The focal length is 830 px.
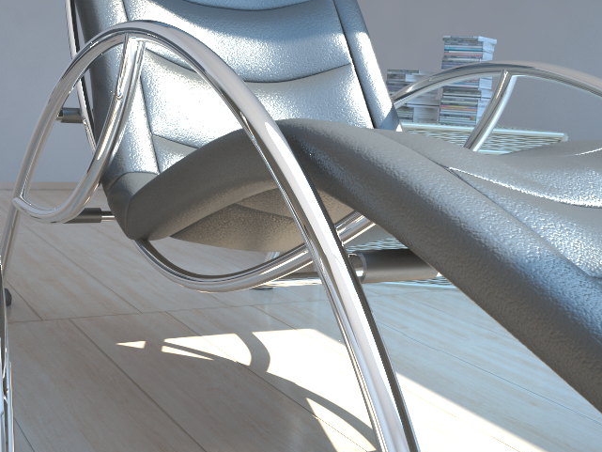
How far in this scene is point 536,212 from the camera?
77 cm

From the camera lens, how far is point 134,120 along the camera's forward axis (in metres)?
1.49

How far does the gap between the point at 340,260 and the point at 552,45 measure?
113 inches

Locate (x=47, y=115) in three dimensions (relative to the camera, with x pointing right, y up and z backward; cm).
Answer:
(-50, 22, -161)

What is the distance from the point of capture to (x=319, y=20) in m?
1.87

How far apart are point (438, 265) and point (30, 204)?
4.08 ft

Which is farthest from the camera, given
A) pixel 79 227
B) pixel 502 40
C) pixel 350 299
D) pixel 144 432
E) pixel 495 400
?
pixel 502 40

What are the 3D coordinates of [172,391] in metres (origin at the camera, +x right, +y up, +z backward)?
(-0.25, -0.31, -1.60)

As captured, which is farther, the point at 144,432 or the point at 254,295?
the point at 254,295

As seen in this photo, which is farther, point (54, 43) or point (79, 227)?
point (54, 43)

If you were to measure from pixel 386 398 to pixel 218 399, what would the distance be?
92 centimetres

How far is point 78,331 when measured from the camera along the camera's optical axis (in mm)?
1918

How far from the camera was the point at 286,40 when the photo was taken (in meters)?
1.82

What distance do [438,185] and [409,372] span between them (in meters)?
1.13

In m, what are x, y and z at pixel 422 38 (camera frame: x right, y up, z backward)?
(0.59, 0.91, -4.04)

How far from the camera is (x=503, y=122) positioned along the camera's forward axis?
3605 millimetres

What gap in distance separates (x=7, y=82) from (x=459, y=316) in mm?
2707

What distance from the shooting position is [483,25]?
3690 mm

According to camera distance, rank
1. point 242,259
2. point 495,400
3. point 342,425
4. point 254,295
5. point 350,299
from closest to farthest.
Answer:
1. point 350,299
2. point 342,425
3. point 495,400
4. point 254,295
5. point 242,259

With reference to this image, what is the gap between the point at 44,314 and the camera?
2029mm

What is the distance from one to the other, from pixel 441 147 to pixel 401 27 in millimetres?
3435

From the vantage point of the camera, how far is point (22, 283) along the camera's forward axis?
231cm

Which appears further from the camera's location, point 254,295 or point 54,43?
point 54,43
